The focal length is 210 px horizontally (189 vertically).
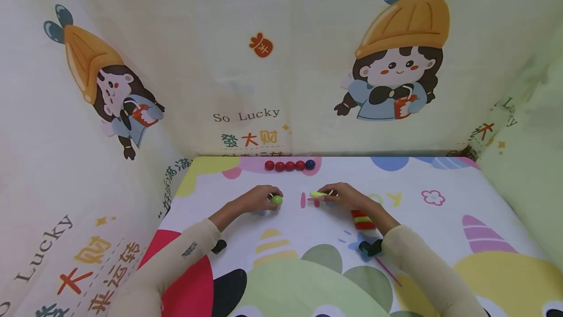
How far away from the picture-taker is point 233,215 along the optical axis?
481 mm

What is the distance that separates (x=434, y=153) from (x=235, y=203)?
732mm

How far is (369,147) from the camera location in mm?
751

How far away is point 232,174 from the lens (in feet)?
2.387

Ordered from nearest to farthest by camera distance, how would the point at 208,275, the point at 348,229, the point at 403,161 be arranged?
1. the point at 208,275
2. the point at 348,229
3. the point at 403,161

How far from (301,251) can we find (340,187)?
0.689 feet

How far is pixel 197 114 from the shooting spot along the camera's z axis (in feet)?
2.189

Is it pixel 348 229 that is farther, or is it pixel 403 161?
pixel 403 161

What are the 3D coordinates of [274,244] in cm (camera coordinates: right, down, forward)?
(-1.8, 25.5, 55.5)

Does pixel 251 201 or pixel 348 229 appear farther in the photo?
pixel 348 229

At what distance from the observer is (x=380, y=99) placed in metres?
0.603

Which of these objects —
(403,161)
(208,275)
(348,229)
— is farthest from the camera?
(403,161)

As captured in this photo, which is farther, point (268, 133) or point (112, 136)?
point (268, 133)

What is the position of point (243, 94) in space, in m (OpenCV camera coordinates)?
(-0.111, -0.209, 0.612)

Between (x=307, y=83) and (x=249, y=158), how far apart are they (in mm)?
364

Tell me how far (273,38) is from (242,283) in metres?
0.653

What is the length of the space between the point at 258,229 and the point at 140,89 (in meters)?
0.582

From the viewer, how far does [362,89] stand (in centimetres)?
58.8

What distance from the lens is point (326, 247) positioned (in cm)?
53.4

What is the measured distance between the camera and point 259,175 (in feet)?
2.341

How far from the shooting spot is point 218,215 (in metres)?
0.475

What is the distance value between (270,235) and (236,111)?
41.9 cm

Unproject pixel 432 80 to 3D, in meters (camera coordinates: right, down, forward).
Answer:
(0.418, -0.240, 0.572)
